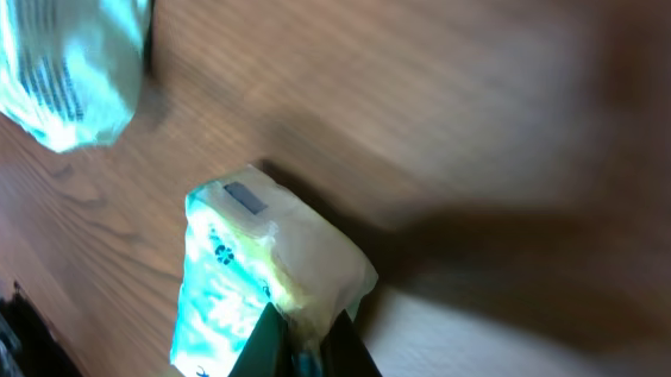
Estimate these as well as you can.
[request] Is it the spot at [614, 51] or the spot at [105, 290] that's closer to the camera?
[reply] the spot at [614, 51]
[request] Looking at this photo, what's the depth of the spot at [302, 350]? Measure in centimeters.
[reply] approximately 7.9cm
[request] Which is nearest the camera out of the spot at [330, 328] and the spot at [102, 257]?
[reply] the spot at [330, 328]
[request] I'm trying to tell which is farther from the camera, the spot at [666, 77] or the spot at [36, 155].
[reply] the spot at [36, 155]
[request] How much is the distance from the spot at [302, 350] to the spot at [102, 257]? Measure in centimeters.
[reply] approximately 17.5cm
